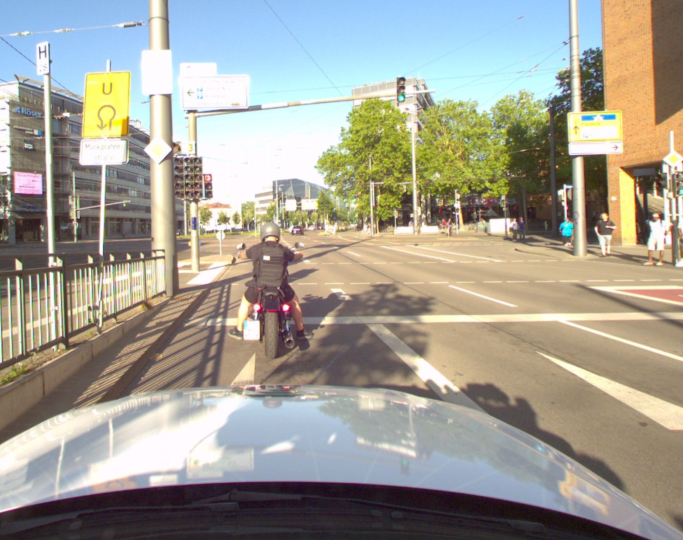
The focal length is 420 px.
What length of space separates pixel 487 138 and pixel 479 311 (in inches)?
2535

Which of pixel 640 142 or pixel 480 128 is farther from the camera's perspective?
pixel 480 128

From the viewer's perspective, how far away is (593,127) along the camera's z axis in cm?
1977

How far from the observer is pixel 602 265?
1693cm

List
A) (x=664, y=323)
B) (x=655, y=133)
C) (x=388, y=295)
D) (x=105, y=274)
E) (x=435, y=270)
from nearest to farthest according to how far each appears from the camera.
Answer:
1. (x=664, y=323)
2. (x=388, y=295)
3. (x=105, y=274)
4. (x=435, y=270)
5. (x=655, y=133)

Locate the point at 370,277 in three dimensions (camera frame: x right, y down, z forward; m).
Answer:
(0.70, 0.19, 12.51)

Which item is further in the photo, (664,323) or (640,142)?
(640,142)

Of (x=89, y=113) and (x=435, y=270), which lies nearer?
(x=89, y=113)

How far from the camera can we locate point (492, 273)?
14031 millimetres

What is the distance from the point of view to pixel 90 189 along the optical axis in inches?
2726

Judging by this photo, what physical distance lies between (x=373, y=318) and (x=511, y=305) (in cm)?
301

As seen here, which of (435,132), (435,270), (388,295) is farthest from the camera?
(435,132)

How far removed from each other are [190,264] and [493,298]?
1099 cm

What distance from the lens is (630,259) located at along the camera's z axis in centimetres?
1834

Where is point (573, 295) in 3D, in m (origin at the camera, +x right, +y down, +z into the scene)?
(4.67, 0.45, 10.09)

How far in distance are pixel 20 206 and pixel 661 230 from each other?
7107 cm

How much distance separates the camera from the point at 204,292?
9095 millimetres

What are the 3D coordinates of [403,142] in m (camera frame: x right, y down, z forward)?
(8.18, -17.81, 60.83)

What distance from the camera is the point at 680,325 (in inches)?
290

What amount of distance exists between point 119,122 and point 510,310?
7053 millimetres

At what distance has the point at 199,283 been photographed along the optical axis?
35.6 ft

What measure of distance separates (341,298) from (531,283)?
17.6 ft

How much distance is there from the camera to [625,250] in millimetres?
21054
